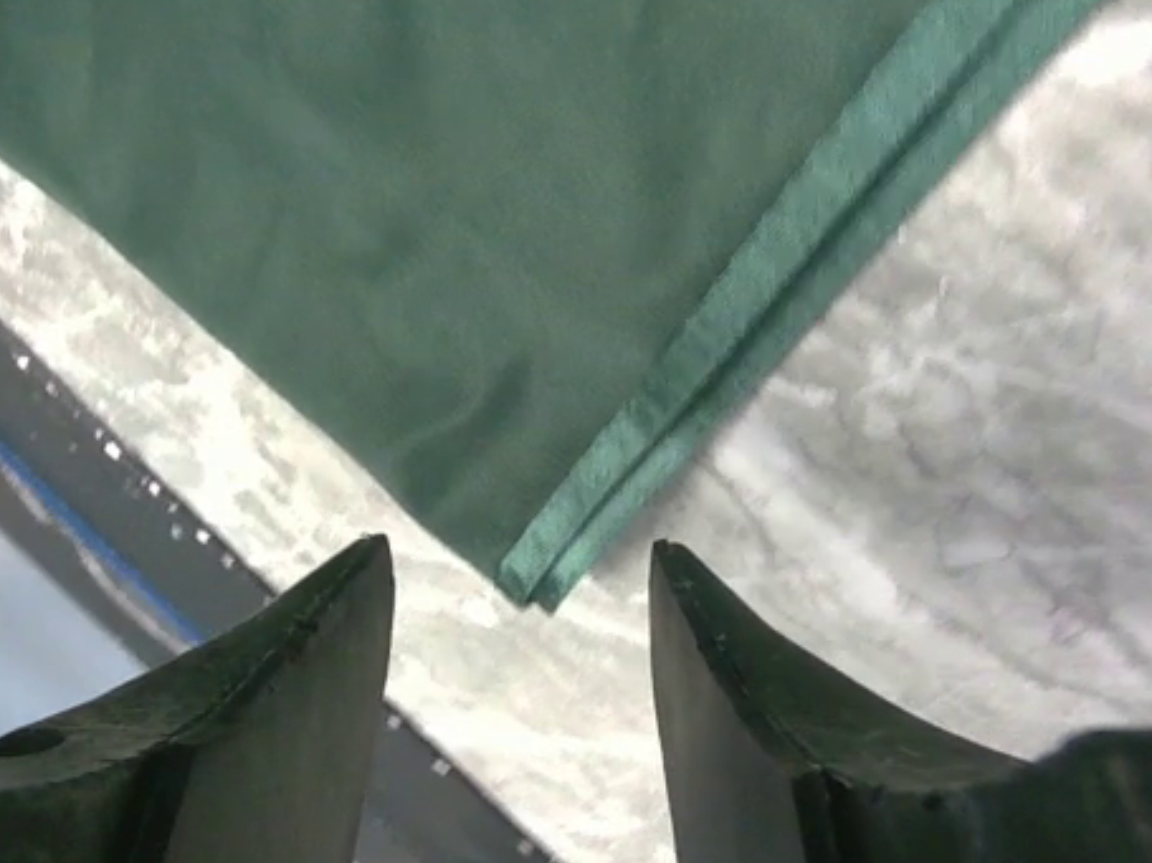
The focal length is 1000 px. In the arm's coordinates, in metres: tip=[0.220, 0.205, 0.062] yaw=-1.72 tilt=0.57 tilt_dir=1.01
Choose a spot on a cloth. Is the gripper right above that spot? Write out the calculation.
Cloth: at (507, 137)
Going straight down, the gripper lands at: (641, 421)
Offset right in the image ≈ -0.028 m
Offset up in the image ≈ 0.046 m
Image right, in the arm's axes = (cos(yaw), sin(yaw)) = (cos(-1.72), sin(-1.72)) = (-0.149, -0.989)
Image up, in the arm's axes = (-sin(yaw), cos(yaw)) = (0.989, -0.149)
Move = offset right * image right + offset up * image up = -0.028 * (-0.149, -0.989) + 0.046 * (0.989, -0.149) = (0.050, 0.021) m
New position = tip + move = (0.220, 0.205) + (0.050, 0.021) = (0.270, 0.226) m
Length of the move = sqrt(0.050^2 + 0.021^2) = 0.054 m
Lined up (within 0.02 m)? 0.054 >= 0.02, so no
